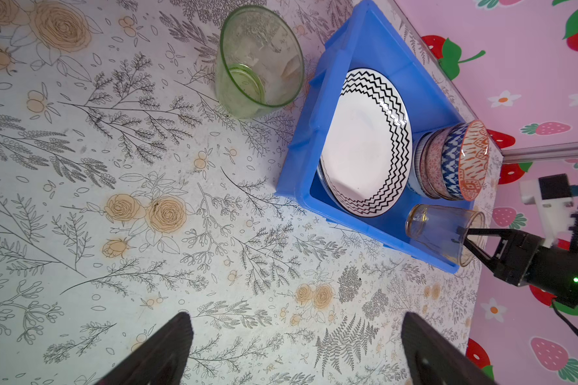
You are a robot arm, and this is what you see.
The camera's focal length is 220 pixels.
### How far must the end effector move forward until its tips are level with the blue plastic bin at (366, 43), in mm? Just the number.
294

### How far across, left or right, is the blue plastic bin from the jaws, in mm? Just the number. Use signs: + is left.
-99

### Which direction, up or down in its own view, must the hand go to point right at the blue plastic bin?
up

